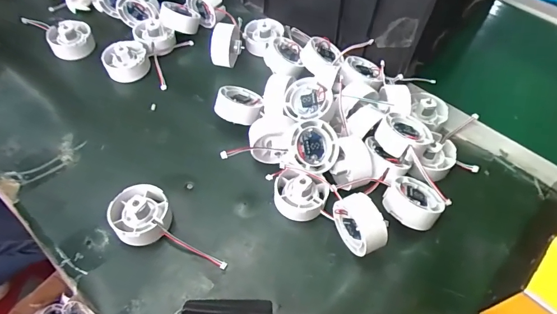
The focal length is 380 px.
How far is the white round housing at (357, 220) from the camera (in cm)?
35.6
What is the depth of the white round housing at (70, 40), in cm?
52.7
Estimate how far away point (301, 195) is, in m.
0.370
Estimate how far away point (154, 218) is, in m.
0.339
